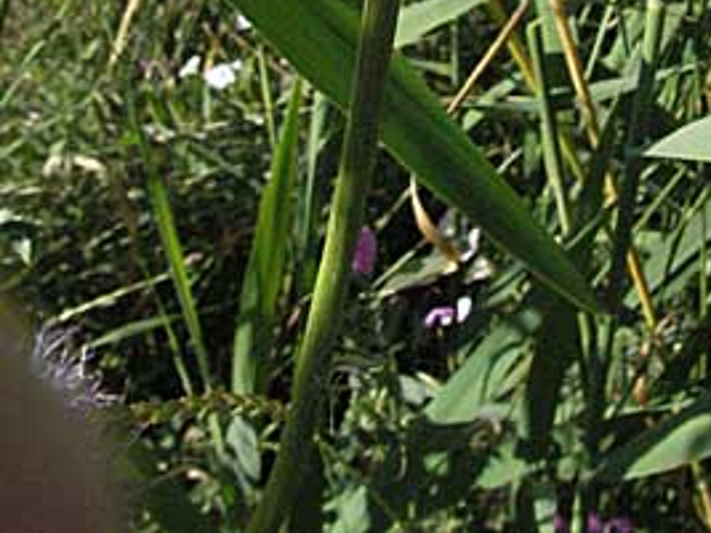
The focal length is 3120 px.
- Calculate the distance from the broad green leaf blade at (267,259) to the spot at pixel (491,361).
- 2.3 in
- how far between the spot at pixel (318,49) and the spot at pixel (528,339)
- 7.0 in
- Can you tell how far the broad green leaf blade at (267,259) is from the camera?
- 28.0 in
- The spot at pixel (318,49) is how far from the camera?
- 22.5 in
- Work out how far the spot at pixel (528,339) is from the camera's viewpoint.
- 28.7 in
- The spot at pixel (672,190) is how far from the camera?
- 31.2 in
